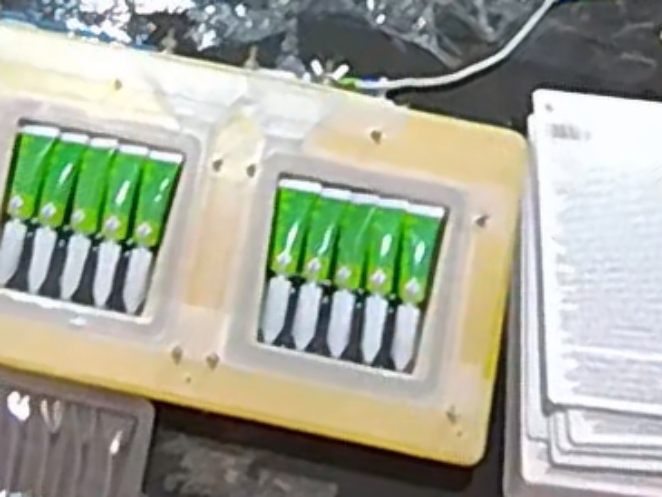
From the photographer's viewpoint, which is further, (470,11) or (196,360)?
(470,11)

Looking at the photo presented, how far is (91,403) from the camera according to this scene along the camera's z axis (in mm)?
540

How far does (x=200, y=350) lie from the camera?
531mm

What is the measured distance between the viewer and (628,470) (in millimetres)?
538

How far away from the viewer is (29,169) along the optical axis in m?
0.530

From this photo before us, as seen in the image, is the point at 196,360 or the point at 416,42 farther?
the point at 416,42

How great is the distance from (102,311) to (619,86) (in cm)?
30.7

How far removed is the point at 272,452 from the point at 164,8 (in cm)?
24.7

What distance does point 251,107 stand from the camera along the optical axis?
0.546 m

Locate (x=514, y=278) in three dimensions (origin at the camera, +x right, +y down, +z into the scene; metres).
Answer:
(0.089, 0.014, 0.555)

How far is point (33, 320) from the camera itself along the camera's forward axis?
0.522 meters

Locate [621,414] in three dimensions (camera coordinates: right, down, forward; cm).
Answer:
(13.2, 7.5, 53.2)

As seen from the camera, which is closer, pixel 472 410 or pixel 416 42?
pixel 472 410

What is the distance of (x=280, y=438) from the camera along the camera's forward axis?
564 mm

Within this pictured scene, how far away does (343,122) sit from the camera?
21.93 inches

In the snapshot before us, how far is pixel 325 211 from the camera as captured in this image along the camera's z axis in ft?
1.812

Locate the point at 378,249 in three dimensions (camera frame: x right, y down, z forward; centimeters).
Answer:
(2.3, 0.0, 55.3)

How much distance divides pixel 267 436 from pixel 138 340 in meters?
0.086

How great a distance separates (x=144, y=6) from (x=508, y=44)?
204 mm

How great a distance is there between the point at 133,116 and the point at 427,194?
15.4 cm

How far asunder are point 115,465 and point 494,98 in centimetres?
27.9
